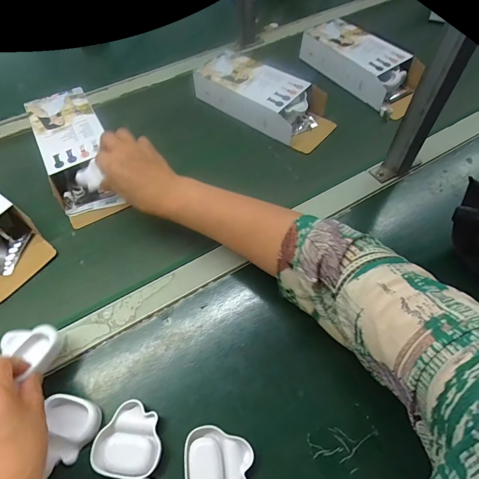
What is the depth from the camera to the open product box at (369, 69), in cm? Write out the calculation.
Opposite edges: (302, 34), (414, 92)
Actual size parallel to the image plane: about 22.9 cm
Size in pixels = sqrt((414 - 302)^2 + (92 - 34)^2) = 126 px
Focal length: about 320 px
Depth = focal length * actual size / size in pixels = 320 * 22.9 / 126 = 58.2 cm
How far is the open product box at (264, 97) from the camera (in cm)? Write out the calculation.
Opposite edges: (203, 66), (333, 131)
Actual size parallel to the image plane: about 25.0 cm
Size in pixels = sqrt((333 - 203)^2 + (131 - 66)^2) = 145 px
Depth = focal length * actual size / size in pixels = 320 * 25.0 / 145 = 55.2 cm
